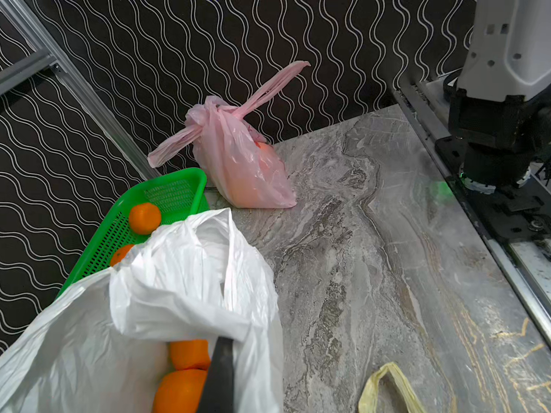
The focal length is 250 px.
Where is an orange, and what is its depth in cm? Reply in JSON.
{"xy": [146, 216], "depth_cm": 59.4}
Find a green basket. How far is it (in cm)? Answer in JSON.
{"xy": [175, 190], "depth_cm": 59.6}
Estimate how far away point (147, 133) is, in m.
0.773
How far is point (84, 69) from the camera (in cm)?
65.5
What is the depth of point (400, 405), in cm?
25.5
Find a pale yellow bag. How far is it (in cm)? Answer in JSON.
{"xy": [405, 387], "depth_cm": 25.9}
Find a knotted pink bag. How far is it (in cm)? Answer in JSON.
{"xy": [240, 162], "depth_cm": 45.2}
